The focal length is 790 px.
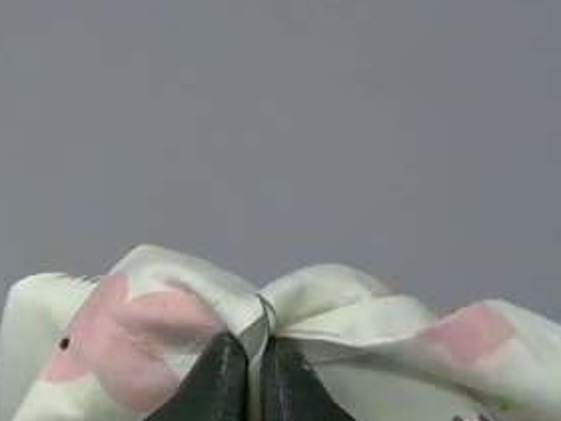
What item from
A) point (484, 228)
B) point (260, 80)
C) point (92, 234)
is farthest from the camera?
point (92, 234)

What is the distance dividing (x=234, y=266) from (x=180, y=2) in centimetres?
18.4

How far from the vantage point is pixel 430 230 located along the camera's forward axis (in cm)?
48.3

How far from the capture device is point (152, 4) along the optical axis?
0.409 metres

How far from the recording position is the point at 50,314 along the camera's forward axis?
16.3cm

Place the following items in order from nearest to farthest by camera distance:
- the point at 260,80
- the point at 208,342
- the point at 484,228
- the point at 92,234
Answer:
the point at 208,342
the point at 260,80
the point at 484,228
the point at 92,234

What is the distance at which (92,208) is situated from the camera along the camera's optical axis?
502 mm

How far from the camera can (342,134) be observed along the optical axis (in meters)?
0.447

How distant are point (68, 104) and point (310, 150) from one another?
14.2cm

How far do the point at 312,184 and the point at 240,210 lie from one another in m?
0.050

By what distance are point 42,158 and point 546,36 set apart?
0.295 metres

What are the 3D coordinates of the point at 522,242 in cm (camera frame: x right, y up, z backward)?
(14.6, -2.0, -48.1)

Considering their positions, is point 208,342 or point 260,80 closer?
point 208,342

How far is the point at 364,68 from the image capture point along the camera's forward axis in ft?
1.379

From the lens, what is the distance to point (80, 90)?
1.465ft

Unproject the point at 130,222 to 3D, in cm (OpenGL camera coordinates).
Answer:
(-9.7, -0.8, -50.6)

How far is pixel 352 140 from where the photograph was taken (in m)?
0.449

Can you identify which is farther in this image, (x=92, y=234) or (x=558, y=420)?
(x=92, y=234)

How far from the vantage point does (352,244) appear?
497 millimetres

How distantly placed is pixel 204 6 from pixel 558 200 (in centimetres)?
22.8

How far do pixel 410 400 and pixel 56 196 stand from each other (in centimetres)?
38.4

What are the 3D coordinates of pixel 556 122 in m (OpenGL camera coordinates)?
(0.148, 0.047, -0.429)

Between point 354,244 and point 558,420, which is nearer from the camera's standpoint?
point 558,420
